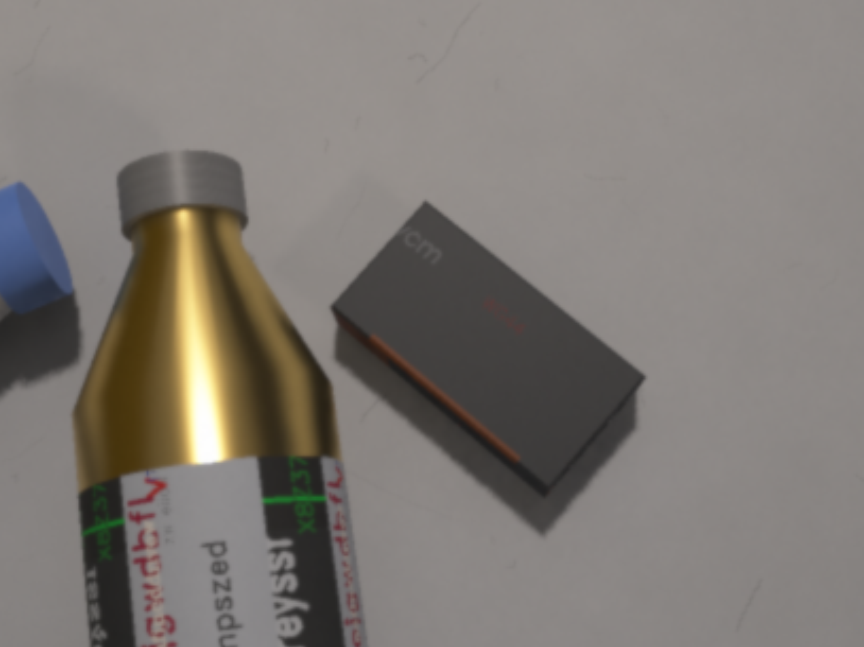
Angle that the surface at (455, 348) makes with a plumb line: 90°
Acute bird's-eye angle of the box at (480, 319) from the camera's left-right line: 41°
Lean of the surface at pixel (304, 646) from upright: 49°
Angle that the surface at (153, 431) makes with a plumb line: 80°
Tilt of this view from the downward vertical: 15°
